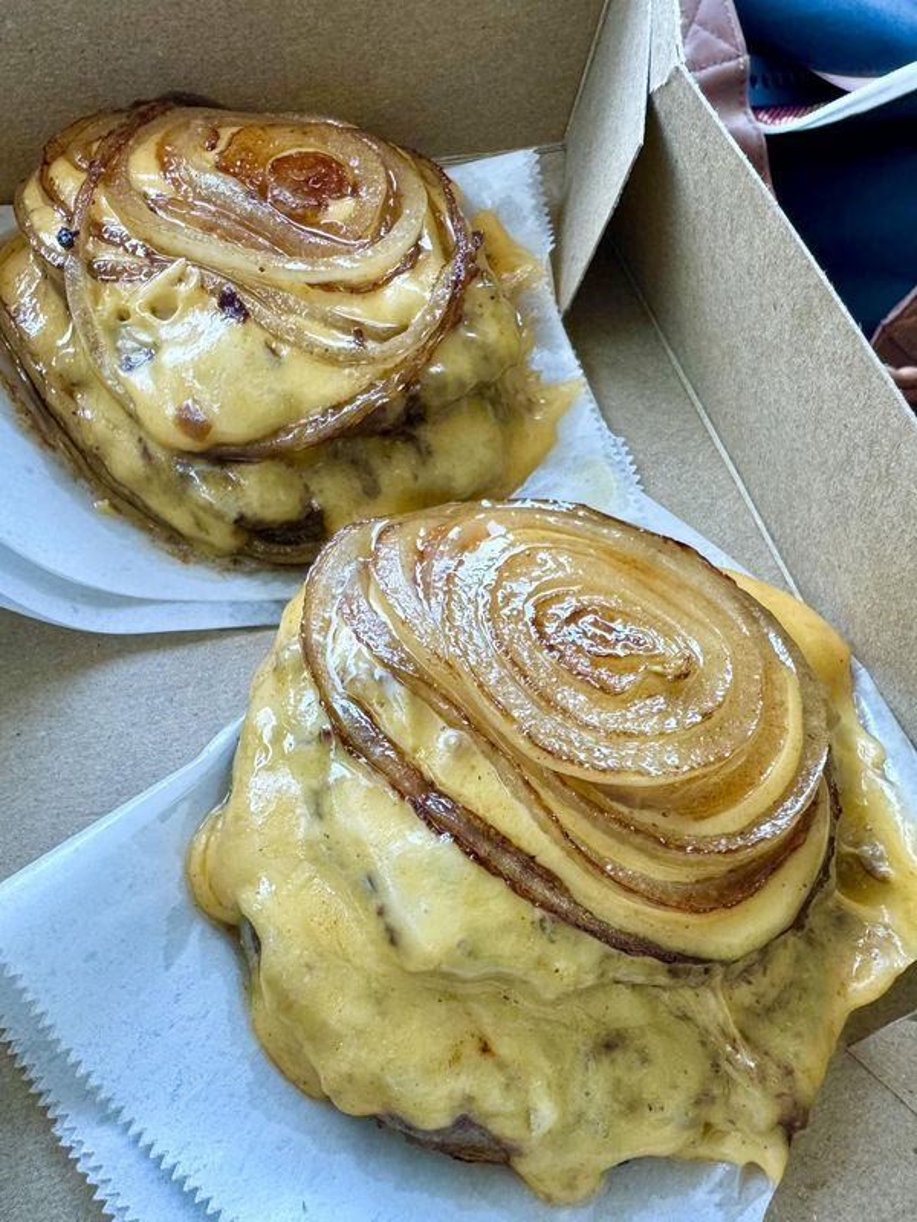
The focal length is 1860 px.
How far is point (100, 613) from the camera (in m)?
0.371
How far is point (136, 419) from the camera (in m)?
0.365
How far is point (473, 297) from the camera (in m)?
0.380
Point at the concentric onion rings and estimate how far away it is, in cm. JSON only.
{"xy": [586, 718], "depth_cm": 29.7}
